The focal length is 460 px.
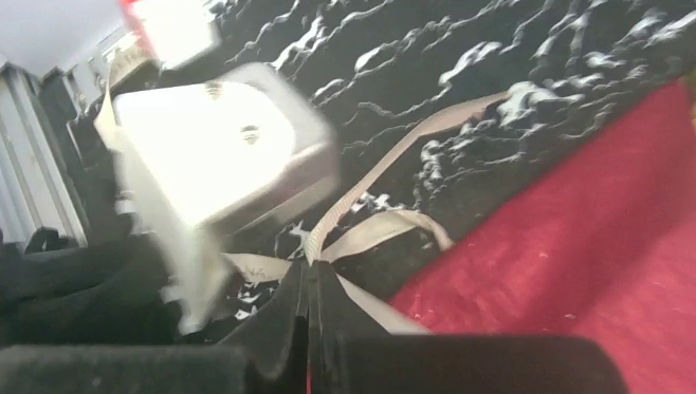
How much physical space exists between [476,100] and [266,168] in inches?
11.51

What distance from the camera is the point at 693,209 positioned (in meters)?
0.278

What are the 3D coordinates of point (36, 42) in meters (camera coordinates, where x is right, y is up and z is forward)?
(-0.344, 0.171, 0.484)

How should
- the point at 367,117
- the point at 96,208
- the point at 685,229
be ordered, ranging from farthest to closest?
the point at 96,208 > the point at 367,117 > the point at 685,229

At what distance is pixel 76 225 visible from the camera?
1.411 feet

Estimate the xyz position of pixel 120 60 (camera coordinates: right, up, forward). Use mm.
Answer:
(-246, 147, 480)

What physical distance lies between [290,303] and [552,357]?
0.237 ft

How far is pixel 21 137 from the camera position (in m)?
0.473

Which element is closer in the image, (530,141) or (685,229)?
(685,229)

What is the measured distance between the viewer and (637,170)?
0.304 metres

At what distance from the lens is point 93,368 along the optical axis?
0.031m

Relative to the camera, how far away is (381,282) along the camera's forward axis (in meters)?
0.354

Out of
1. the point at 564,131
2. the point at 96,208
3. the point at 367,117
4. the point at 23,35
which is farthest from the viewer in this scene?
the point at 23,35

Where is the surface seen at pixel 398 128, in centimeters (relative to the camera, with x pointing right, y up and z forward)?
(4.0, 5.6, 37.8)

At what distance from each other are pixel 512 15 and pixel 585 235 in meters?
0.187

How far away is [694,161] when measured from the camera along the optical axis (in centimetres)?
28.8

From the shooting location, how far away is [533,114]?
35.7 centimetres

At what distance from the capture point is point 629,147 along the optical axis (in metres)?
0.313

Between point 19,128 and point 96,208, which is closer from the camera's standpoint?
point 96,208

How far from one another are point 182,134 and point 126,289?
74 millimetres

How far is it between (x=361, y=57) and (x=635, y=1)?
0.686ft

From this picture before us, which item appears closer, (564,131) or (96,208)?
(564,131)

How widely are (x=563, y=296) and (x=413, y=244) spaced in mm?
108
